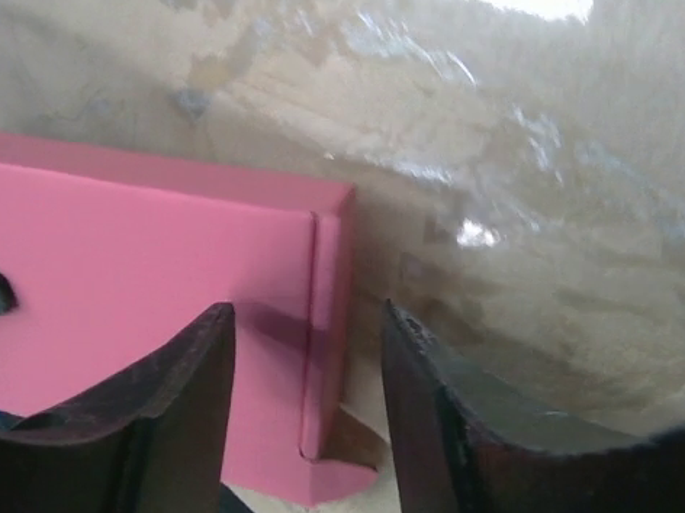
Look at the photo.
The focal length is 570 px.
Input: What forward advance puts the fingertips level with the narrow pink block at (115, 242) (cm)?
Output: 1.8cm
Input: left or right for the narrow pink block at (115, 242)
A: right
B: left
Output: B: left
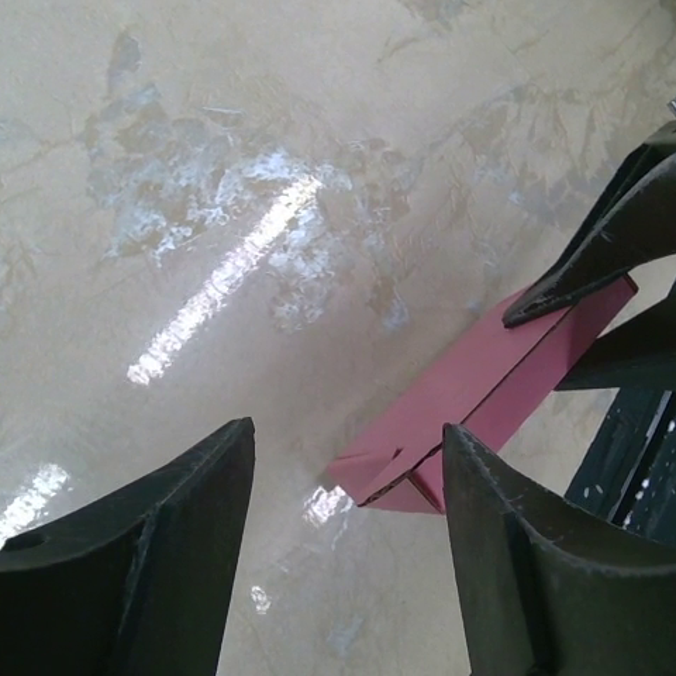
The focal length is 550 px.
Input: What forward advance puts the fingertips level with the pink paper box at (497, 373)?
A: 7.4cm
B: 3.9cm
C: 2.0cm
D: 14.1cm
Output: B: 3.9cm
Input: left or right for the pink paper box at (497, 373)
A: left
B: right
Output: B: right
